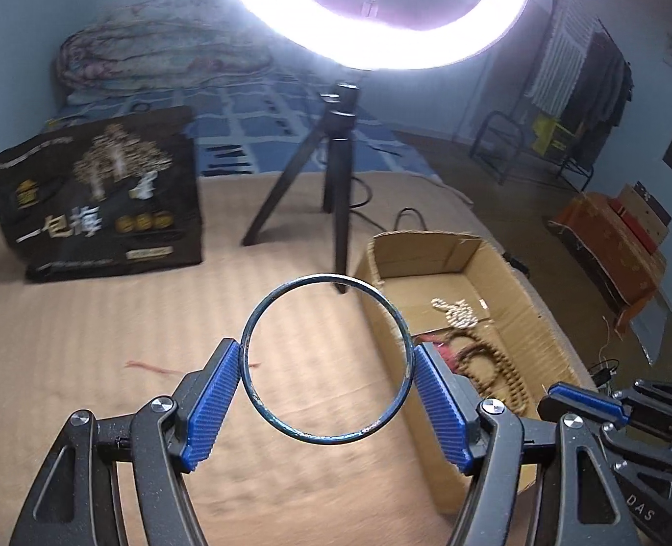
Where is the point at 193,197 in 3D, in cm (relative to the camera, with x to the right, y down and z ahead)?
(-13.1, -7.0, 25.2)

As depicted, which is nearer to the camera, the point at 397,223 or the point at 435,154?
the point at 397,223

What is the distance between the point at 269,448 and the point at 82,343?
19.3cm

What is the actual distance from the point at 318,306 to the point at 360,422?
121 mm

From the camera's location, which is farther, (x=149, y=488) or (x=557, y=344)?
(x=557, y=344)

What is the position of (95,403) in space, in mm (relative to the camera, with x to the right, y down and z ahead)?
(-195, 109, 171)

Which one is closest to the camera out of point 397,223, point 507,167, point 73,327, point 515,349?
point 73,327

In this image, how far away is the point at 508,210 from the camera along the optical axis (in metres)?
1.369

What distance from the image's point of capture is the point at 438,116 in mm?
1737

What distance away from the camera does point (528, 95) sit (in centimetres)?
128.0

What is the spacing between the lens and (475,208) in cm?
127.8

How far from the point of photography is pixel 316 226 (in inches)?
14.95

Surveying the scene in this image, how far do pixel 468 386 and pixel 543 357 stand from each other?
0.844 ft

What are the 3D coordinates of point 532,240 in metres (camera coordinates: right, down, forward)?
(0.942, -0.148, 1.225)

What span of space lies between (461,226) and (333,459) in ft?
1.335

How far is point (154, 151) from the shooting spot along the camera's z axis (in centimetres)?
21.2

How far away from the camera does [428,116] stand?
1.721 meters

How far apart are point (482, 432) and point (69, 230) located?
350 mm

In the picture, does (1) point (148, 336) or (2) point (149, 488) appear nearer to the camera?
(2) point (149, 488)

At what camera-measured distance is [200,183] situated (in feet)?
1.254

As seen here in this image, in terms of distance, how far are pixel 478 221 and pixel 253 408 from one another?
0.485m

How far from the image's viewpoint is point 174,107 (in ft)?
0.634

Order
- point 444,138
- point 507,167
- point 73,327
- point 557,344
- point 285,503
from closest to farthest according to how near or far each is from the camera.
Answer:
point 285,503 < point 73,327 < point 557,344 < point 507,167 < point 444,138
